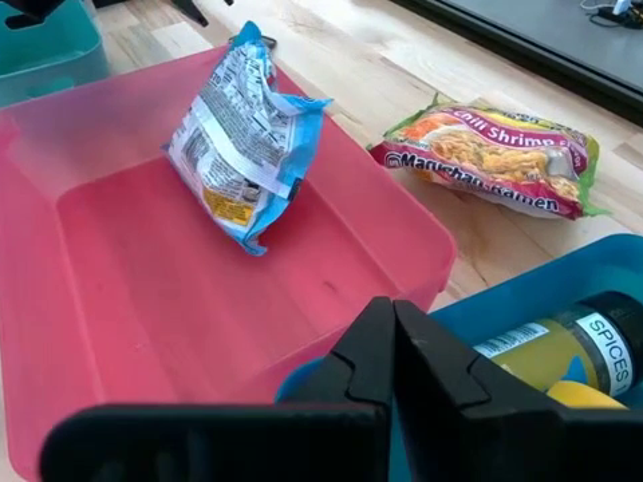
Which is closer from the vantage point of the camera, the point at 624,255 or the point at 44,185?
the point at 624,255

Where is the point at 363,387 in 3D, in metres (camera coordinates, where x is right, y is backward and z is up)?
(0.006, -0.062, -0.021)

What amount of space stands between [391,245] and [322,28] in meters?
0.35

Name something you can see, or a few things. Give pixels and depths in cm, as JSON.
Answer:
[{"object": "spice jar", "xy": [567, 344], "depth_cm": 18.0}, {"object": "packet", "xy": [241, 131], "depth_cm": 25.7}]

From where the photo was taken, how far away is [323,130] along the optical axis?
27.6 centimetres

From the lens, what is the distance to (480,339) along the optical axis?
194mm

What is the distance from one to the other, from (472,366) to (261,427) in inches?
1.73

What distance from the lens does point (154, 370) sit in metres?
0.24

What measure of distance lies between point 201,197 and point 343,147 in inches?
3.64

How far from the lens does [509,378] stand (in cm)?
6.4

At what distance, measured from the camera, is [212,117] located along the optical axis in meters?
0.28

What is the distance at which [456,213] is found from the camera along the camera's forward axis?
301 millimetres

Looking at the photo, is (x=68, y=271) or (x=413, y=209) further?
(x=68, y=271)

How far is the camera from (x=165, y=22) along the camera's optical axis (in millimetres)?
530

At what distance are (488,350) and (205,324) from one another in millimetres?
157

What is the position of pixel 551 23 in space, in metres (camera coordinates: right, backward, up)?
(1.328, -2.420, 1.258)

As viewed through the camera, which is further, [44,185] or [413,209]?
[44,185]

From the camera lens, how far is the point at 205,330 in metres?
0.26
